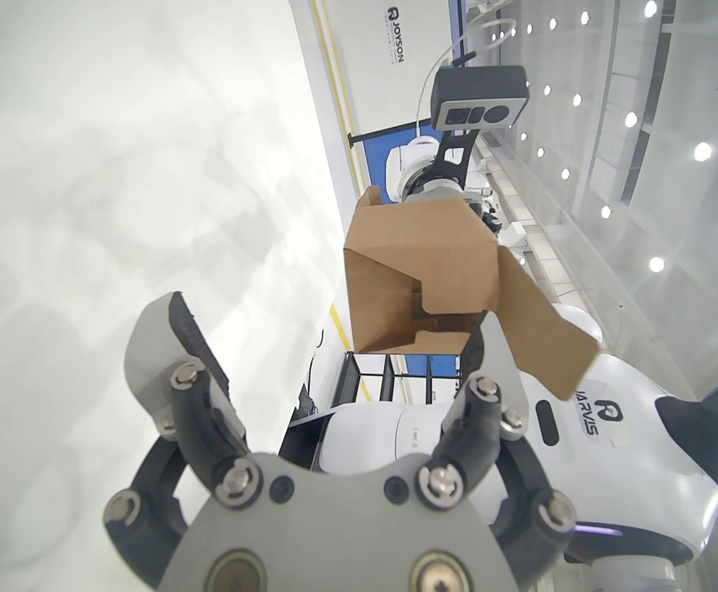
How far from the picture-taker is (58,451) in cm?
15.8

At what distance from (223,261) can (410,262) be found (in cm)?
25.6

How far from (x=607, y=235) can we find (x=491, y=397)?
18.180 ft

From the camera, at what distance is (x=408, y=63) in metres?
2.243

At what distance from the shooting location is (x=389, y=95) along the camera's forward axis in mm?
2444

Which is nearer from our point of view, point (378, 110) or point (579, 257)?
point (378, 110)

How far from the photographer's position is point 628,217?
3.428 meters

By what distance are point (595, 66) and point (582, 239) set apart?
255.0cm

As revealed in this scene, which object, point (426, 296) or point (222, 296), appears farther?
point (222, 296)

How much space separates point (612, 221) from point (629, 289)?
102.5 centimetres

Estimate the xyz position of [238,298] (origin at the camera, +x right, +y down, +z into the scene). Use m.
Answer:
(-0.135, -0.003, 0.345)

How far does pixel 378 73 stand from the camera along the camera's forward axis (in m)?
2.352

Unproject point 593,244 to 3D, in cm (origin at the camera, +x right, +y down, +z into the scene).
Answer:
(403.5, -90.9, 411.8)

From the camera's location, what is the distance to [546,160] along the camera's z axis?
4.959m

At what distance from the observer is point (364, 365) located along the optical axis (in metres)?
2.737

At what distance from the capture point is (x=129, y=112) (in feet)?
0.695

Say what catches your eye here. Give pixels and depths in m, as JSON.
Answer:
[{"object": "carton", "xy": [421, 268], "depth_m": 0.141}]

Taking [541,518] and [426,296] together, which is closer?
[541,518]
